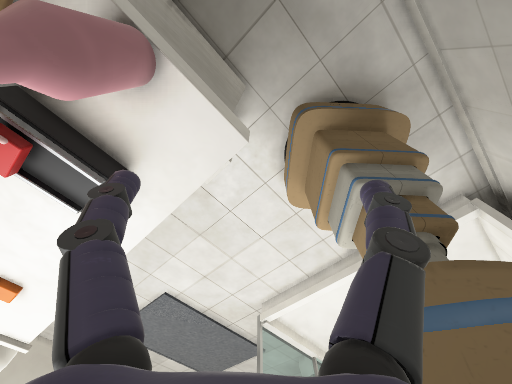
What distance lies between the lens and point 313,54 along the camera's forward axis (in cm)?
100.2

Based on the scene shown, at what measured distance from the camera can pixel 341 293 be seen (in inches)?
66.27

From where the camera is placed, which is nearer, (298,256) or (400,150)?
(400,150)

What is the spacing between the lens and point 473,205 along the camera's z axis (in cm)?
124.1

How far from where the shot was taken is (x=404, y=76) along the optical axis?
104.1cm

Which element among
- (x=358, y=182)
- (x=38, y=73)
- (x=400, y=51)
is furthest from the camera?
(x=400, y=51)

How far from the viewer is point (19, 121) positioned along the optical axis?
227 mm

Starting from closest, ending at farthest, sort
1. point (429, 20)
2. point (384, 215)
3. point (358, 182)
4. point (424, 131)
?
1. point (384, 215)
2. point (358, 182)
3. point (429, 20)
4. point (424, 131)

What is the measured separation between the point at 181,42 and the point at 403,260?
67.9 centimetres

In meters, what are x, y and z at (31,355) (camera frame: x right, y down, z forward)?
(-2.120, 1.544, 2.117)

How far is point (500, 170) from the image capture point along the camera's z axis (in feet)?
3.799

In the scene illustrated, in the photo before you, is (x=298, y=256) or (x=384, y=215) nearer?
(x=384, y=215)

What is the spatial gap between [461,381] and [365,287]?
365 mm

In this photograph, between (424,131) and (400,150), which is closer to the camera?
(400,150)

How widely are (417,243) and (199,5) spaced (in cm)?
118.6

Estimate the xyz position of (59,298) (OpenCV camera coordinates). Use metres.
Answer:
(-0.054, 0.029, 0.062)

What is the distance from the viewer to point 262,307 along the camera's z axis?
1.882 meters

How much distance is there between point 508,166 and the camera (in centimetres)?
108.0

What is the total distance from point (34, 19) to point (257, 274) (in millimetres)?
1778

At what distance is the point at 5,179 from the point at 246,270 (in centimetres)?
156.3

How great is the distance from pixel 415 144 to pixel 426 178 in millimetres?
677

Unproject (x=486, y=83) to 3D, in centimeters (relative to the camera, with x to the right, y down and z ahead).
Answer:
(87.6, -41.2, 85.2)

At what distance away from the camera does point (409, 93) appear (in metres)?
1.077
